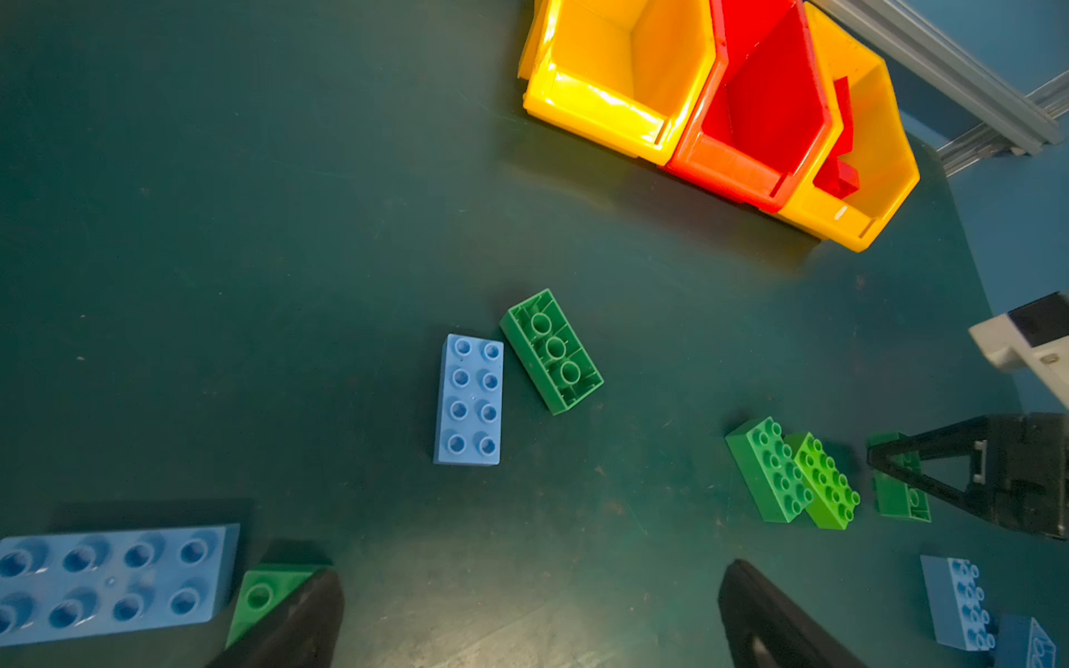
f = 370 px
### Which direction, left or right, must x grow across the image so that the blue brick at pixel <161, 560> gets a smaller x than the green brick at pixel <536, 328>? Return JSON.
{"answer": "right"}

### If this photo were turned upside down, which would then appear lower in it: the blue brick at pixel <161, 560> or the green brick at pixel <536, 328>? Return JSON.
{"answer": "the green brick"}

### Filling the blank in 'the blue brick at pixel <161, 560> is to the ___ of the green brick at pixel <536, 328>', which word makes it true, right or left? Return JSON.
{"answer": "left"}

